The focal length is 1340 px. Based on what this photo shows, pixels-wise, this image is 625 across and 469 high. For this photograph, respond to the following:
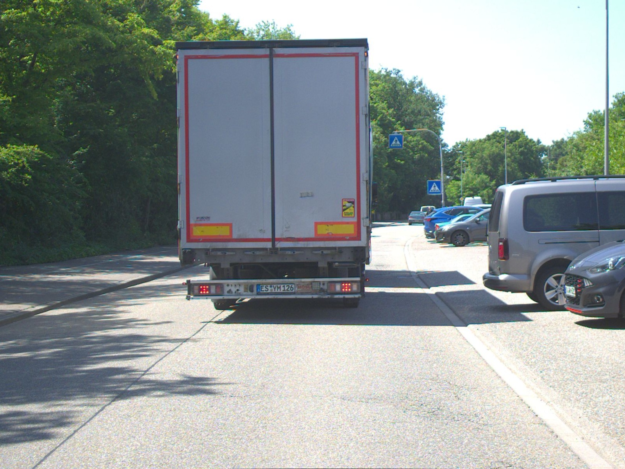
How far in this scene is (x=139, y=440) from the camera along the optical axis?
8.78 metres

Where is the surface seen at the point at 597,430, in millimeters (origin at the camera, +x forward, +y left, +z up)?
(9248, -1974, -1349)

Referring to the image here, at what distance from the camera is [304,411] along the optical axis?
32.9ft

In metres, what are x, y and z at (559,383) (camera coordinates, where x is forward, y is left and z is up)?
(11.41, -2.11, -1.27)

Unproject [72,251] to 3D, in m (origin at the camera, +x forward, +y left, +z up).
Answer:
(40.34, 7.21, -0.50)

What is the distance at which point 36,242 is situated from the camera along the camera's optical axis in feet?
122

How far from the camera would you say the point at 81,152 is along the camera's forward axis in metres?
48.0

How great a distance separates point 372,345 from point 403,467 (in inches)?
272

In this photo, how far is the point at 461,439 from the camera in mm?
8926

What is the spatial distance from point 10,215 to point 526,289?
23898mm

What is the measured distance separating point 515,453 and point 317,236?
9.09m

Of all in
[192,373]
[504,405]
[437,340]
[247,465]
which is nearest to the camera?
[247,465]

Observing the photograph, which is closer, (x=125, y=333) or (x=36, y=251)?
(x=125, y=333)

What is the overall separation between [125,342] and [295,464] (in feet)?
25.6

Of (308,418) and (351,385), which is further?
(351,385)

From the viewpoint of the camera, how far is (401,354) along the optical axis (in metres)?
13.9

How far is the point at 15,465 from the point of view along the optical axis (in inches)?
315

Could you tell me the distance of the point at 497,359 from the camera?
536 inches

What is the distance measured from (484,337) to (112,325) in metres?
5.15

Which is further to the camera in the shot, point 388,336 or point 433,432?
point 388,336

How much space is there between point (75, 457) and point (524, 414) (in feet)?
11.7

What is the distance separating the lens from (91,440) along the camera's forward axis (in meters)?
8.80

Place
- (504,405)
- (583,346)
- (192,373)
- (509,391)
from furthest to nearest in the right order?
1. (583,346)
2. (192,373)
3. (509,391)
4. (504,405)
